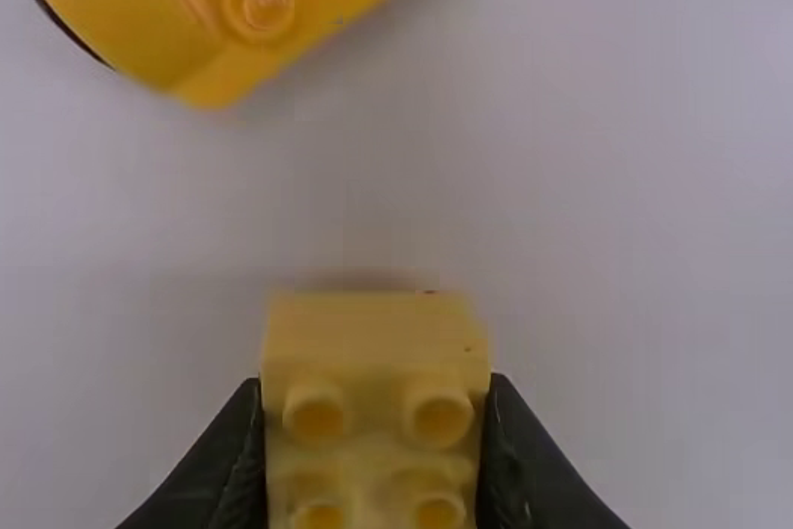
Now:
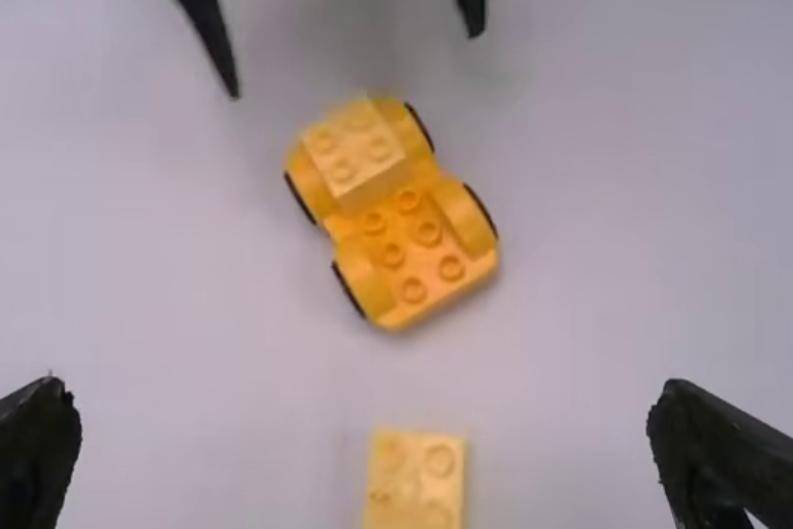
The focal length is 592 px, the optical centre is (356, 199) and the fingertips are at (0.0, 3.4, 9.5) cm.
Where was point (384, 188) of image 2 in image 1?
out of view
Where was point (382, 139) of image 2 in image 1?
out of view
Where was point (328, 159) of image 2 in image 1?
out of view
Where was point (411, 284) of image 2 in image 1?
out of view
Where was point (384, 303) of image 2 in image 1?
[179, 51]
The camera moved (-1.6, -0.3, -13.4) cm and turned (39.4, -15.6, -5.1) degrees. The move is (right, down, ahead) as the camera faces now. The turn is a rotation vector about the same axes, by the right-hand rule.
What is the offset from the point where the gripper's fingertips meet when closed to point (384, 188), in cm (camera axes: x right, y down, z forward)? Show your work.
In image 1: out of view, so can't triangulate
Estimated depth: about 23.0 cm
Right of the camera = (x - centre x) * depth / focal length = (384 - 356) * 23.0 / 592 = 1.1 cm
Down from the camera = (y - centre y) * depth / focal length = (188 - 199) * 23.0 / 592 = -0.4 cm
Offset = (right, down, depth) - fingertips = (1.1, -0.4, 23.0) - (0.0, 3.4, 9.5) = (1.1, -3.8, 13.5) cm
Between the fingers? no
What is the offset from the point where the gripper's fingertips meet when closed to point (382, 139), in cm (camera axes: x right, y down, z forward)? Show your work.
In image 1: out of view, so can't triangulate
Estimated depth: about 22.8 cm
Right of the camera = (x - centre x) * depth / focal length = (382 - 356) * 22.8 / 592 = 1.0 cm
Down from the camera = (y - centre y) * depth / focal length = (139 - 199) * 22.8 / 592 = -2.3 cm
Offset = (right, down, depth) - fingertips = (1.0, -2.3, 22.8) - (0.0, 3.4, 9.5) = (1.0, -5.7, 13.3) cm
Between the fingers? no
